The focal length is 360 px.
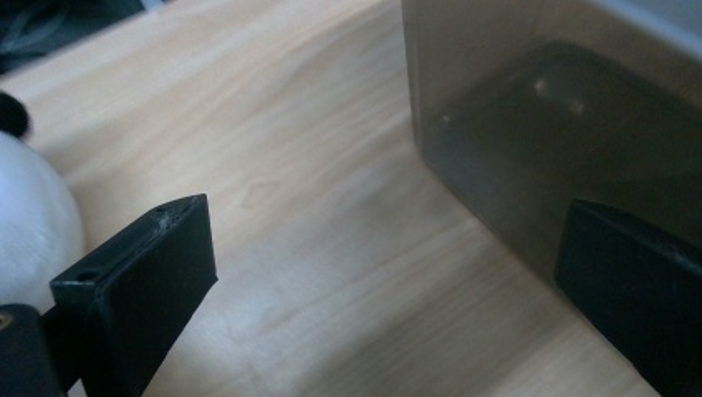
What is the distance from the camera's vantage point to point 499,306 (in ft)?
0.475

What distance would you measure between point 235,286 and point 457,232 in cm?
10.2

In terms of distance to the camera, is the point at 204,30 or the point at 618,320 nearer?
the point at 618,320

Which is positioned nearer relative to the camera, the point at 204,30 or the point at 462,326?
the point at 462,326

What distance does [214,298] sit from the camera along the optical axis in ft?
0.521

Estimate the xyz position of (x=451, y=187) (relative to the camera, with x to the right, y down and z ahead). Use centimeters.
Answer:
(4.8, -0.5, 17.1)

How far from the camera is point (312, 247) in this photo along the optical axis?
0.165m

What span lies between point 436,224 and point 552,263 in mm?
49

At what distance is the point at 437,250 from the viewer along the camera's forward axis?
158 mm

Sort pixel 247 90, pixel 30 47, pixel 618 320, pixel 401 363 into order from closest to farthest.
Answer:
pixel 618 320 < pixel 401 363 < pixel 247 90 < pixel 30 47

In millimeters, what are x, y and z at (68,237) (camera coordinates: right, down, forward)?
(-106, 14, 134)

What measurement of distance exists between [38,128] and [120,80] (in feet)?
0.182

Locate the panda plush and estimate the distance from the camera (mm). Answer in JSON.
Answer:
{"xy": [33, 224], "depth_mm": 123}

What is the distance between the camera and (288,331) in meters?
0.149

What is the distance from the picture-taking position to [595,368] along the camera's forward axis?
13.1 cm

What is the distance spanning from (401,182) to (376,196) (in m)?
0.014

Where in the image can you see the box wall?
[563,141]

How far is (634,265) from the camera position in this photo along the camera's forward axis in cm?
6.7

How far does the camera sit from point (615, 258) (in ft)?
0.233
